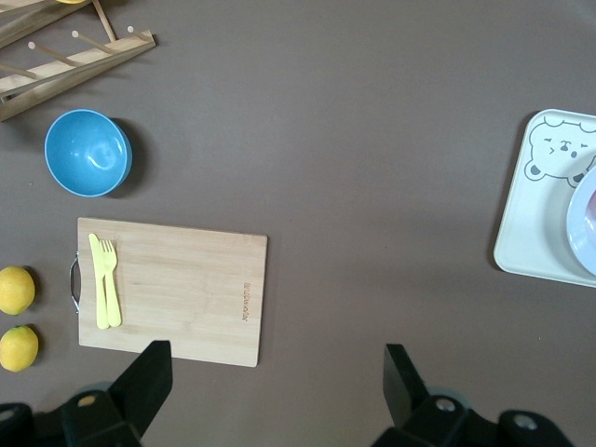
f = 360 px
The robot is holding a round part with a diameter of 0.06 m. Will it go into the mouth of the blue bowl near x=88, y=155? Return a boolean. True
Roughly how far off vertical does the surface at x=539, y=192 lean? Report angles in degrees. 90 deg.
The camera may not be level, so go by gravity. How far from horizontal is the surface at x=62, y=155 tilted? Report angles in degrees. 49 deg.
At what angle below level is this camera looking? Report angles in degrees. 82 deg.
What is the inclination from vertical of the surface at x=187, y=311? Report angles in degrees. 89 deg.
